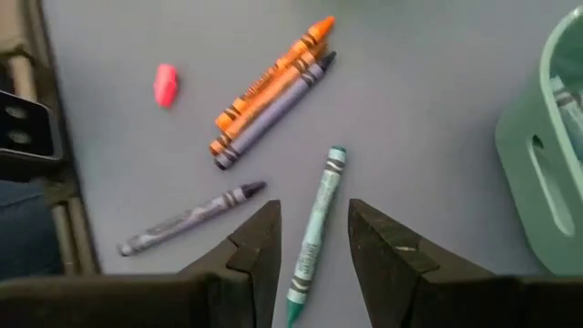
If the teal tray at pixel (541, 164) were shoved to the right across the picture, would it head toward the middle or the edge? The edge
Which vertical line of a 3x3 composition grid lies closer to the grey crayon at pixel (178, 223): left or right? Left
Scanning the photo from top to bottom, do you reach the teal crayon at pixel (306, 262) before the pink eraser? No
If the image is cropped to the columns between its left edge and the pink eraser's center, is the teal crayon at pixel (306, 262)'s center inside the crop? No
